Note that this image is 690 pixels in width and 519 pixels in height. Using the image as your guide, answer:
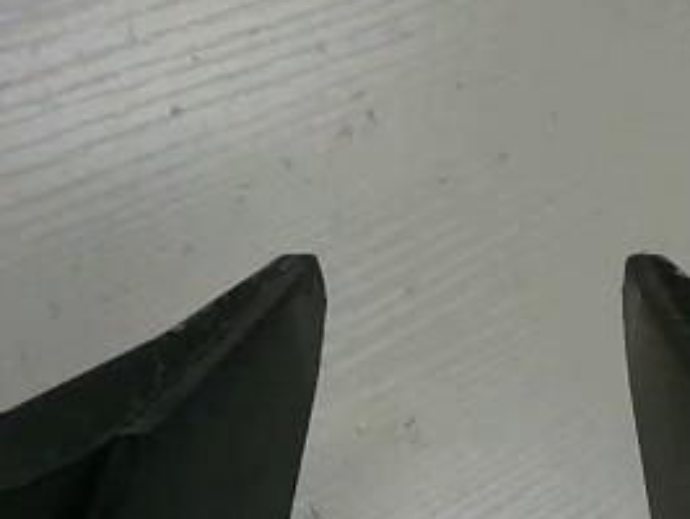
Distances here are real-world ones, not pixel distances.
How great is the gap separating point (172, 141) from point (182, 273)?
0.03m

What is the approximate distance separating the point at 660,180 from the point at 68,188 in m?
0.15

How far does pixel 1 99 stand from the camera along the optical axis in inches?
8.04

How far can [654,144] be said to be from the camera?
264 mm

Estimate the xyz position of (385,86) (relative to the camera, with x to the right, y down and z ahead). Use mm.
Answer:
(10, -40, 235)

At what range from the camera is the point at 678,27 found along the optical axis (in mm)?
272

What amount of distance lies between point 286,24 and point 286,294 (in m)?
0.11

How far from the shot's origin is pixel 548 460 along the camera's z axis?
24.3 cm

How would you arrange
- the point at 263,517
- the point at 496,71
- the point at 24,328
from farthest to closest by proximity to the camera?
the point at 496,71 > the point at 24,328 > the point at 263,517

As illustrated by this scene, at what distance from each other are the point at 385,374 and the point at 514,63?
0.276ft

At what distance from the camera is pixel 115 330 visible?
20.8 cm

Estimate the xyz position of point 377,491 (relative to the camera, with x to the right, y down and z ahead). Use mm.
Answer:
(8, 50, 226)

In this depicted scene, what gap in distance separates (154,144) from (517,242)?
8.8 cm

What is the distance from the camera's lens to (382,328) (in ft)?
0.75

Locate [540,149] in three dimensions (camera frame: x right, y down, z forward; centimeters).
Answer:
(4.9, -2.8, 25.0)

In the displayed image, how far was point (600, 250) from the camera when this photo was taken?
0.25 m

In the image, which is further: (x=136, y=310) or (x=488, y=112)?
(x=488, y=112)

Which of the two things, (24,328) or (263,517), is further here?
(24,328)

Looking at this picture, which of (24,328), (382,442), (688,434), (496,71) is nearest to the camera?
(688,434)

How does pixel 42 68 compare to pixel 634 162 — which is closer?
pixel 42 68

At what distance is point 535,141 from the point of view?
250 millimetres

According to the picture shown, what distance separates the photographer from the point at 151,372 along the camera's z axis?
10.3 centimetres
